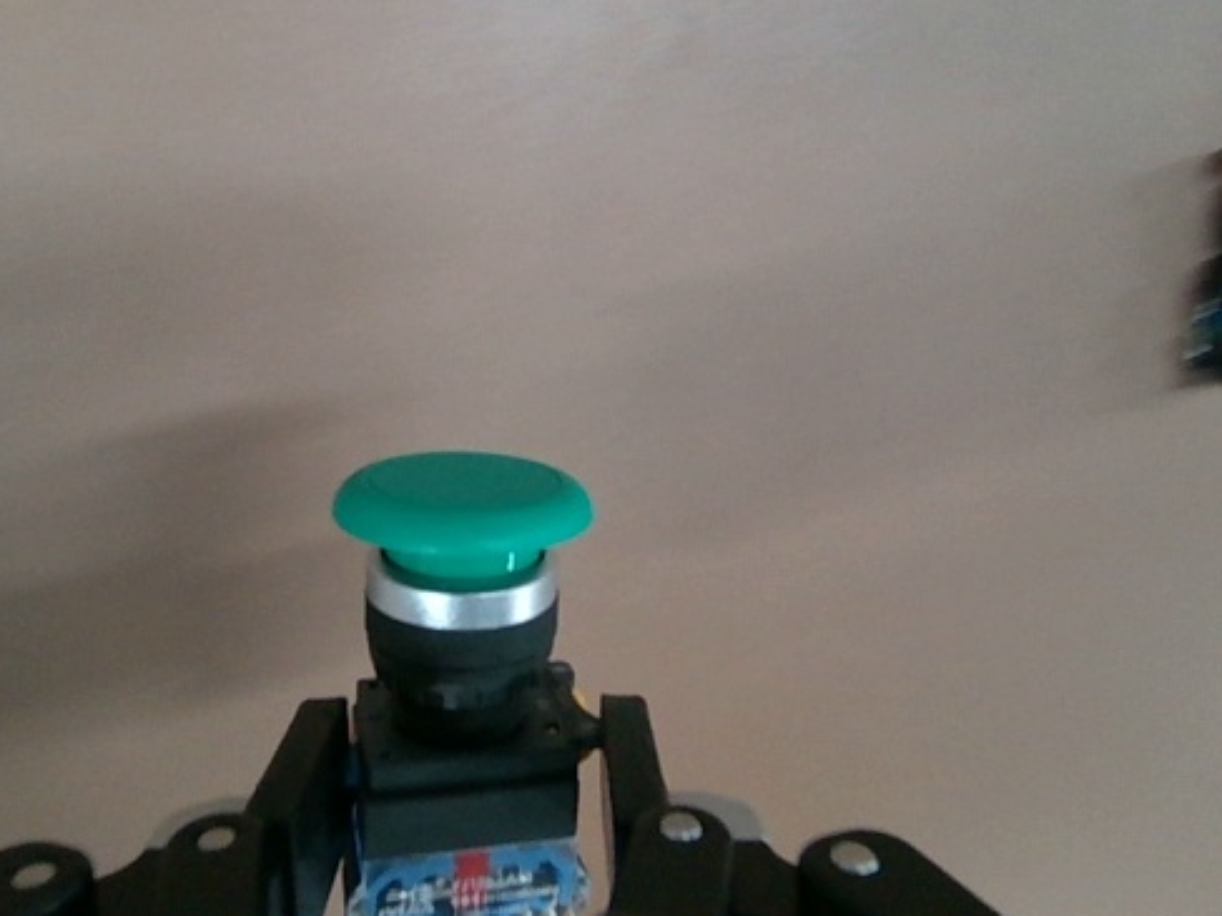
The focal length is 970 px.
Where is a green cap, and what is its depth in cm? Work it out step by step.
Position in the image: (465, 520)
Opposite edges: (337, 520), (590, 520)
Size in the image = 590 - 337 = 253 px
Actual size ≈ 3.7 cm
Distance = focal length · actual size / size in the image = 970 · 3.7 / 253 = 14.2 cm
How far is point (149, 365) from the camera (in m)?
0.253
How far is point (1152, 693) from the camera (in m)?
0.365
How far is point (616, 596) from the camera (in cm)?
30.1
